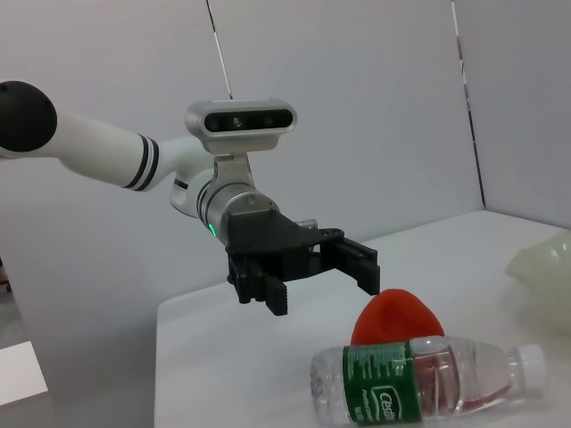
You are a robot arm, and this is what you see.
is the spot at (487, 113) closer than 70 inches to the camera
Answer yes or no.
yes

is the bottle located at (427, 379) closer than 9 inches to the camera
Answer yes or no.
no

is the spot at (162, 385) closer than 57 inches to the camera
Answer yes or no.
yes

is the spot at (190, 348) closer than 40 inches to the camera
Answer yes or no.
yes

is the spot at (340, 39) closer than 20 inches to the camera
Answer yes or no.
no

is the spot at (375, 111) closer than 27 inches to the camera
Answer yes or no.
no

